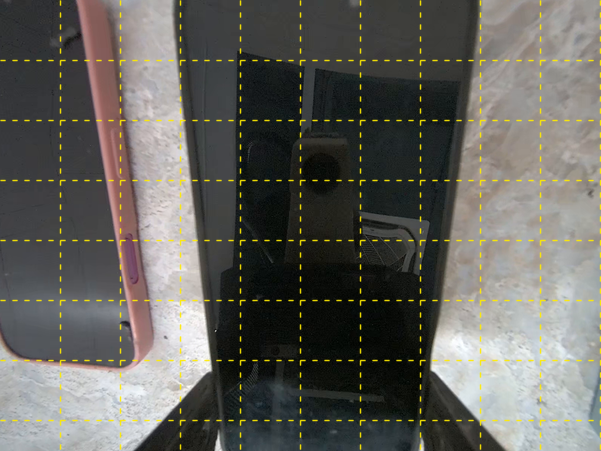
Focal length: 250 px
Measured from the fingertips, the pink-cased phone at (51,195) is 0.126 m away.
